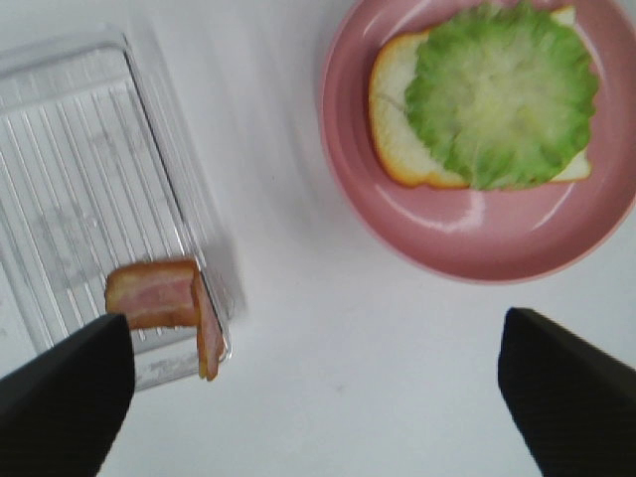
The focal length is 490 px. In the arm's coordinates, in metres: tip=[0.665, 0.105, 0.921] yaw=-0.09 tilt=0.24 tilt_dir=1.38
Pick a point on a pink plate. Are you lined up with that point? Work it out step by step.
Pink plate: pixel (464, 234)
Spot straight below the gripper: (301, 227)
Offset right in the picture: about 0.105 m
Offset up in the picture: about -0.003 m
Picture right, in the arm's axes = (cos(yaw), sin(yaw)) = (cos(-0.09), sin(-0.09)) = (0.996, -0.090)
Picture up, in the arm's axes = (-sin(yaw), cos(yaw)) = (0.090, 0.996)
Move = offset right * picture right + offset up * picture up = 0.105 * (0.996, -0.090) + (-0.003) * (0.090, 0.996) = (0.104, -0.012) m
Target = tip + move = (0.665, 0.105) + (0.104, -0.012) = (0.769, 0.093) m
Length of the move = sqrt(0.104^2 + (-0.012)^2) = 0.105 m
Lined up (within 0.02 m)? 0.105 >= 0.02, so no
